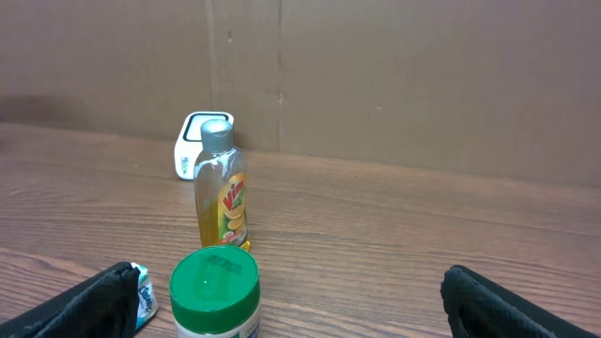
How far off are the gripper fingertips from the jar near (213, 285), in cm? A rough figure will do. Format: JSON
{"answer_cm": 14}

